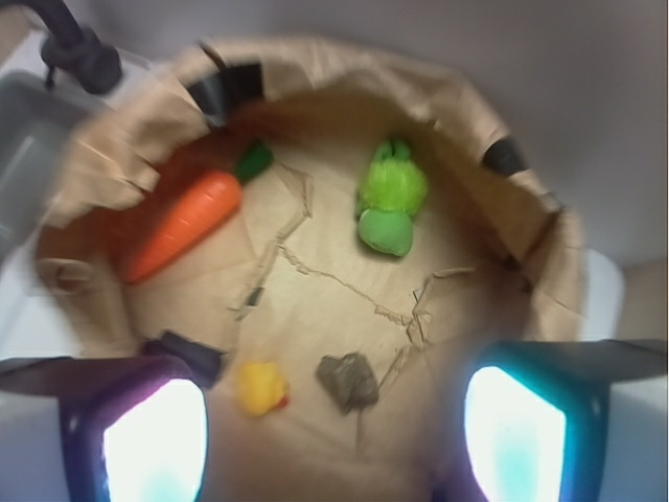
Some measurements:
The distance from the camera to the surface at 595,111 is 6.5 in.
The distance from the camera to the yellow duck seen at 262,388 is 7.8 in.
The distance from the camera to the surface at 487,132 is 6.7 in.
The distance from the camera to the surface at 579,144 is 7.4 in.
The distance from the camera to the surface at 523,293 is 8.5 in.
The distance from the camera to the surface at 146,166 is 6.7 in.
